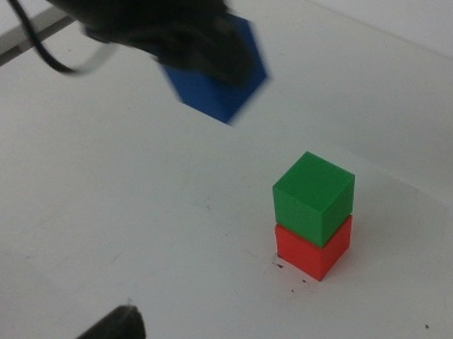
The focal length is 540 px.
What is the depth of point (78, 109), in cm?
63.9
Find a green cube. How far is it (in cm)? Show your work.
Pixel: (312, 189)
Edge pixels: (292, 232), (332, 165)
Apparent size = sqrt((332 - 292)^2 + (232 - 165)^2) = 78 px
Real size ≈ 6.6 cm
Distance = focal length * real size / apparent size = 540 * 6.6 / 78 = 45.7 cm
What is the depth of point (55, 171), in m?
0.586
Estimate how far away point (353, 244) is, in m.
0.520
